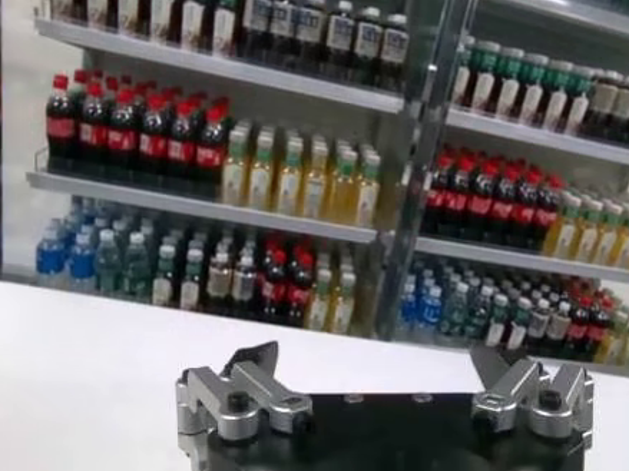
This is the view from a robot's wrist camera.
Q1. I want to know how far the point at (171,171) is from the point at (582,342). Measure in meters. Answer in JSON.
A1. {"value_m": 1.34}

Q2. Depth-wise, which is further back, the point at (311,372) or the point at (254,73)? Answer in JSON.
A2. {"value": "point at (254,73)"}

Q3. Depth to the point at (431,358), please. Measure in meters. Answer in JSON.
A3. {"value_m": 0.58}

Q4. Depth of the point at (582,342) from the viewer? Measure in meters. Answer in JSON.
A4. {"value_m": 1.44}

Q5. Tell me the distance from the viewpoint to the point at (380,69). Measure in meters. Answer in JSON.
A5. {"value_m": 1.22}

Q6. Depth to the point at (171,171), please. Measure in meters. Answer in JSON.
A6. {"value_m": 1.24}

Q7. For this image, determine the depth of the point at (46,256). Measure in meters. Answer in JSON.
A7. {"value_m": 1.25}

